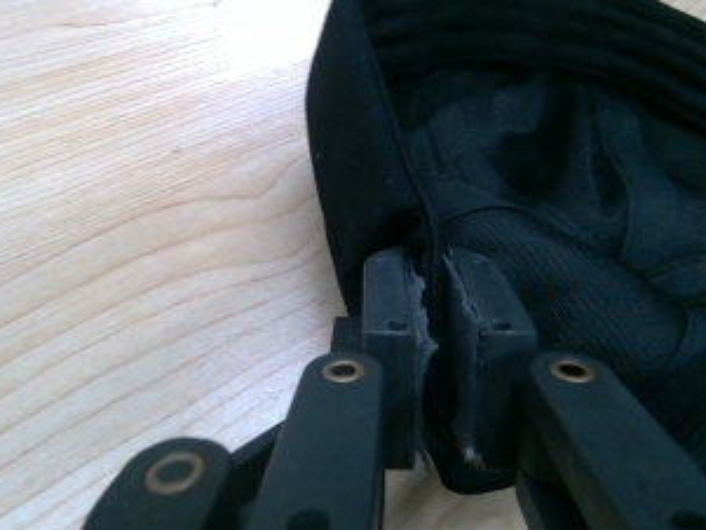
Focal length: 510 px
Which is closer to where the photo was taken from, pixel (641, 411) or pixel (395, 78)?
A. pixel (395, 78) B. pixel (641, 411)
B

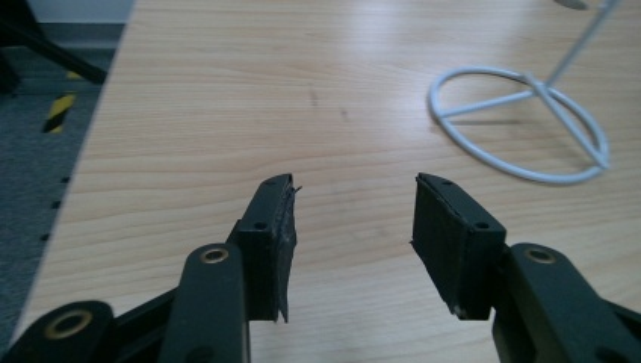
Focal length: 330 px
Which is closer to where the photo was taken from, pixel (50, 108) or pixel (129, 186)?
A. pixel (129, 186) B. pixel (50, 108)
A

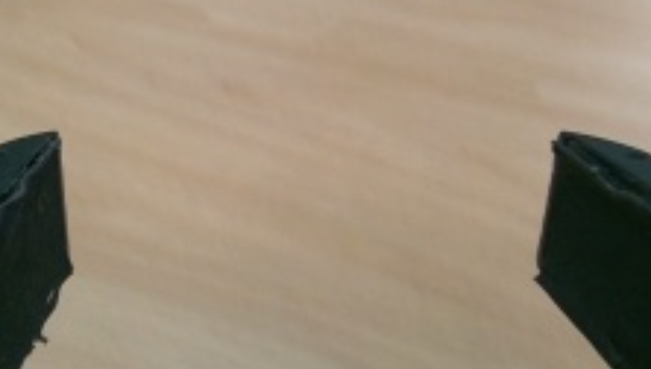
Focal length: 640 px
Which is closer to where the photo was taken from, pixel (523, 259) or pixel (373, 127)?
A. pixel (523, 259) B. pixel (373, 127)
A

